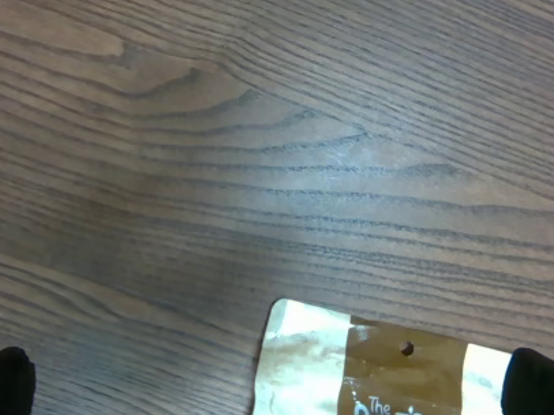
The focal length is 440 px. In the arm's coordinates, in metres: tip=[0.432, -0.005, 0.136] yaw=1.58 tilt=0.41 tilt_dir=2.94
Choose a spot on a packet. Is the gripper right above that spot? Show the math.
Packet: at (359, 373)
Where the gripper would land: (236, 263)
Error right in the picture: about 0.069 m
Error up in the picture: about -0.062 m
Picture right, in the arm's axes = (cos(yaw), sin(yaw)) = (cos(1.58), sin(1.58)) = (-0.009, 1.000)
Picture up, in the arm's axes = (-sin(yaw), cos(yaw)) = (-1.000, -0.009)
Move = error right * picture right + error up * picture up = 0.069 * (-0.009, 1.000) + (-0.062) * (-1.000, -0.009) = (0.061, 0.070) m
New position = tip + move = (0.432, -0.005) + (0.061, 0.070) = (0.493, 0.065) m
Distance to move = sqrt(0.061^2 + 0.070^2) = 0.093 m
Lined up (within 0.02 m)? 0.093 >= 0.02, so no
